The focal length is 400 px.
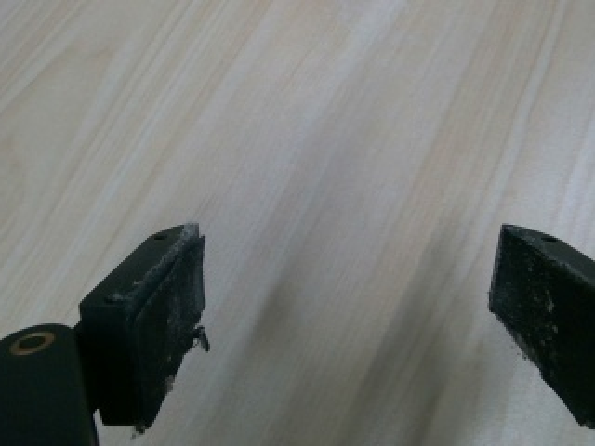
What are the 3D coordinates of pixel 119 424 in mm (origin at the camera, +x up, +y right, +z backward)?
(-36, -31, -72)

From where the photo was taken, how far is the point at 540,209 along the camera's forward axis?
12.9 cm

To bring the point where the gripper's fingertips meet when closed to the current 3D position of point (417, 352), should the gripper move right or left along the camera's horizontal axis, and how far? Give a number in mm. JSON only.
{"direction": "right", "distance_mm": 22}

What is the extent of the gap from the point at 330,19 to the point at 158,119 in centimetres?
7.8

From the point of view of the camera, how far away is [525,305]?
0.084 m

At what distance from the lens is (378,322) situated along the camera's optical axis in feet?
0.409

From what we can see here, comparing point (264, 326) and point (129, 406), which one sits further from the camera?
point (264, 326)

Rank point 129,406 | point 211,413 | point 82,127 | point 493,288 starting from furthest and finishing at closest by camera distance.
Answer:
1. point 82,127
2. point 211,413
3. point 493,288
4. point 129,406

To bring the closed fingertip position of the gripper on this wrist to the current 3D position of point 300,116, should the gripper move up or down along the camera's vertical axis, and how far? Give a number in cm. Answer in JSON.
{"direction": "up", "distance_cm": 4.6}

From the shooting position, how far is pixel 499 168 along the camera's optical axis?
134mm

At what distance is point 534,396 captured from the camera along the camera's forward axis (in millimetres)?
114

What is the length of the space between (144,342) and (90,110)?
124mm

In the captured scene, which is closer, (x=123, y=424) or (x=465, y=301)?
(x=123, y=424)

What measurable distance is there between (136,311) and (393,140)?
105 mm

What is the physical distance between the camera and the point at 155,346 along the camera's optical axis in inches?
2.89

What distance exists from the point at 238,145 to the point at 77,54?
8.4 centimetres

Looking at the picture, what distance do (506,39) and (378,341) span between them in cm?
12.1

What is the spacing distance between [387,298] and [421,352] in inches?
0.74

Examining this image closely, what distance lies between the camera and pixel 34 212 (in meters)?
0.149

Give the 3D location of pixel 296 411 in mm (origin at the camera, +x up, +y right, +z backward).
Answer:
(-56, 0, -120)

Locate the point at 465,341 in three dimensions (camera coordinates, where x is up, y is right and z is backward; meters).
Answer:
(-0.036, 0.051, -0.120)

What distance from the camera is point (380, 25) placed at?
15.7 cm

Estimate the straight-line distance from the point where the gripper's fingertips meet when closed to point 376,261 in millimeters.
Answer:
22

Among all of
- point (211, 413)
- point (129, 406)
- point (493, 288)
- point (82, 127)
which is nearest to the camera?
point (129, 406)

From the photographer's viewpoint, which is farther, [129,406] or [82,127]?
[82,127]

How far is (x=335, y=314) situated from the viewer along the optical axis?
0.416 feet

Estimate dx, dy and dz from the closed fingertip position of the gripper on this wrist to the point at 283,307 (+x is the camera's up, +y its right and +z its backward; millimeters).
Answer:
(-21, -19, -17)
